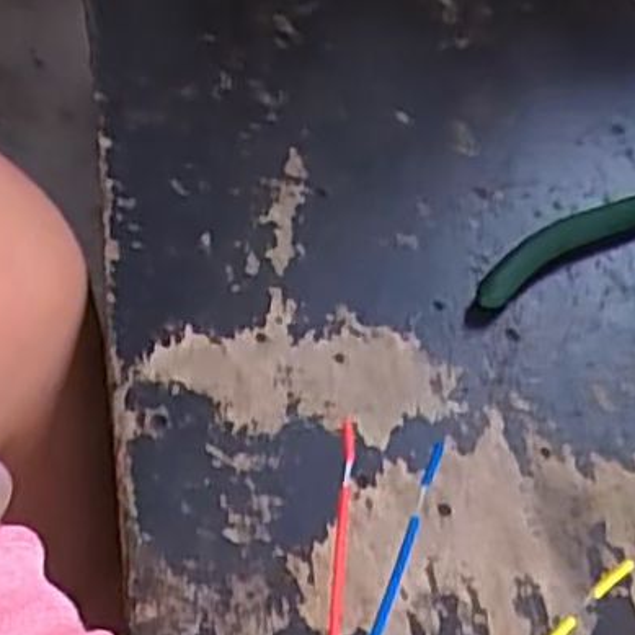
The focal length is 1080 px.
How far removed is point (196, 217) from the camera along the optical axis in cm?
41.5

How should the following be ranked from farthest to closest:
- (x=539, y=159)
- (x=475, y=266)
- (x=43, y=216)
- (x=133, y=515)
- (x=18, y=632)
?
(x=539, y=159) > (x=475, y=266) > (x=43, y=216) > (x=133, y=515) > (x=18, y=632)

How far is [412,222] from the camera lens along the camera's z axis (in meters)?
0.43

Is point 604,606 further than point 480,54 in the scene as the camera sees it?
No

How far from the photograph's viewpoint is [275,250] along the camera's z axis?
40.7cm

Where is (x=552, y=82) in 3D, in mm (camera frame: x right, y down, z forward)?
(105, -104, 500)

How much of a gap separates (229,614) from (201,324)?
0.11 metres

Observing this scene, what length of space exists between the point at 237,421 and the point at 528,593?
10.8cm

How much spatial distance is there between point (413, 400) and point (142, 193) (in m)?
0.13

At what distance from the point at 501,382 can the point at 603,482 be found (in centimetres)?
4.9

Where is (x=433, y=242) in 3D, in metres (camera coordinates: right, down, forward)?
(0.045, -0.029, 0.424)

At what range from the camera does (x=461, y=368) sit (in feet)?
1.26

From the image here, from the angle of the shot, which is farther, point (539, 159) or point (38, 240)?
point (539, 159)

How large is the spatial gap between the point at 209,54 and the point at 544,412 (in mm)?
215

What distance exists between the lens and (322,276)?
40.2 centimetres

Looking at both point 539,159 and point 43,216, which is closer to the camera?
point 43,216

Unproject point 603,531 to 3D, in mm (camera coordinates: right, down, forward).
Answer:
(93, 70, 349)

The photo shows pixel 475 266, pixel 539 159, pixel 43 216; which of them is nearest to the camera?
pixel 43 216

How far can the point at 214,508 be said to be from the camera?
0.33 meters

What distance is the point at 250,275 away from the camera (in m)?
0.40

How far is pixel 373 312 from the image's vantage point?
39.3 cm

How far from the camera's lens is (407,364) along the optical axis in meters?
0.38

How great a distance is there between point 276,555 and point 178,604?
0.03 meters
